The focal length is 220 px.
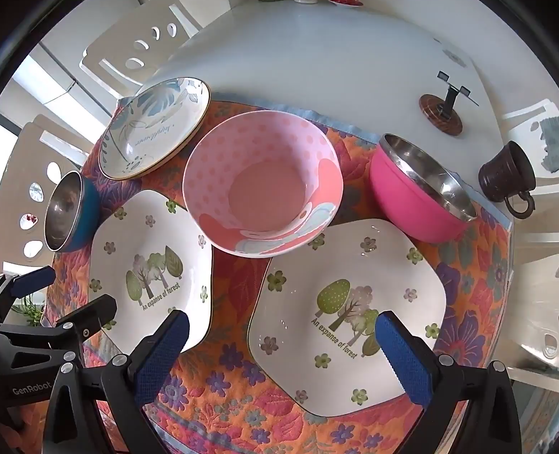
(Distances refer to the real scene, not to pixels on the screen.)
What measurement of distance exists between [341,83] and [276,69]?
0.381 ft

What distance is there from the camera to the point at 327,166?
0.190 metres

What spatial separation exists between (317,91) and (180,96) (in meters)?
0.219

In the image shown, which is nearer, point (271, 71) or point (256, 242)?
point (256, 242)

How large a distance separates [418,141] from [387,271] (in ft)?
0.721

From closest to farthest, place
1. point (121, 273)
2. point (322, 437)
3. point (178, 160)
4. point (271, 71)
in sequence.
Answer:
point (322, 437) → point (121, 273) → point (178, 160) → point (271, 71)

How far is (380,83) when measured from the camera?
310 mm

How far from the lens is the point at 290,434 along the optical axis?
6.81 inches

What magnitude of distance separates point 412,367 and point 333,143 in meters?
0.262

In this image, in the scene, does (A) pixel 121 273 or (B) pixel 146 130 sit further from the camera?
(B) pixel 146 130

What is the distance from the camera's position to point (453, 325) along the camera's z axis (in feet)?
0.661

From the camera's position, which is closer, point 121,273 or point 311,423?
point 311,423

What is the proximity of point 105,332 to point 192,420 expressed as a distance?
0.155 m

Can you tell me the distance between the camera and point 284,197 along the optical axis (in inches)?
9.30

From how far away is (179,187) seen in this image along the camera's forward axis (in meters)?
0.256

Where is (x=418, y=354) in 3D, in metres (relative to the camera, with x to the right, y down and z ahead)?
(0.053, 0.046, 0.061)

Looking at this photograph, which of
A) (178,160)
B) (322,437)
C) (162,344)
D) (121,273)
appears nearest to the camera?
(162,344)

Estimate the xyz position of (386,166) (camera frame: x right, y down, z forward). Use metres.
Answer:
(0.088, -0.052, 0.164)

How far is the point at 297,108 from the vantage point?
29.0 cm

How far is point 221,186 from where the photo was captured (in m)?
0.226

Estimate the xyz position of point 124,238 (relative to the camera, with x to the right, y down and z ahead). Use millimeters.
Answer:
(-195, 9, 230)

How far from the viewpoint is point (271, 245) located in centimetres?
16.9

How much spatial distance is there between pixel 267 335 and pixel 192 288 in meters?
0.094
